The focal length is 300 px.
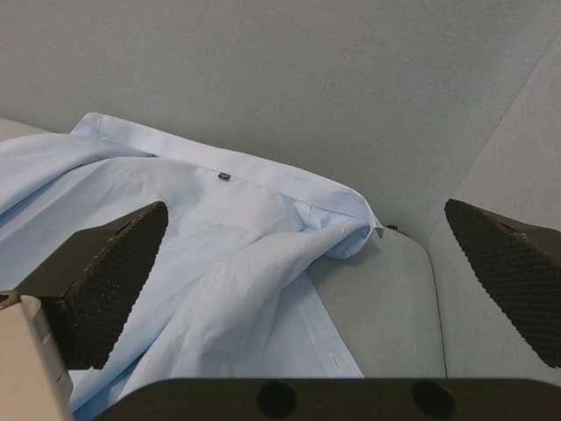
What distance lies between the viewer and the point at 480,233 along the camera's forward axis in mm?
91

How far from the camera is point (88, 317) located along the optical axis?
66mm

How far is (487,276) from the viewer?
0.089m

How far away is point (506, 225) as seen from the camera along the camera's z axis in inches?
3.30

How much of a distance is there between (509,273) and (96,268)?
0.105 m

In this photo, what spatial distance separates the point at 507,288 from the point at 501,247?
0.037 feet

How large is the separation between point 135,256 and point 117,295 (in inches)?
0.47

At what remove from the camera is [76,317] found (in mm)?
62

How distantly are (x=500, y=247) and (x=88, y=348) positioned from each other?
0.107 metres

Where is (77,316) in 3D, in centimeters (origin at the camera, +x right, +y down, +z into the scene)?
(-4.2, 2.4, 6.3)

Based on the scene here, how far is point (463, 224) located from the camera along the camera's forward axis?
9.9 centimetres

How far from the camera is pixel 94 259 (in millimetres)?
70

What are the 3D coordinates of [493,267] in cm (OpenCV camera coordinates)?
(6.2, 2.0, 8.6)

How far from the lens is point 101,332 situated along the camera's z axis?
0.232 ft
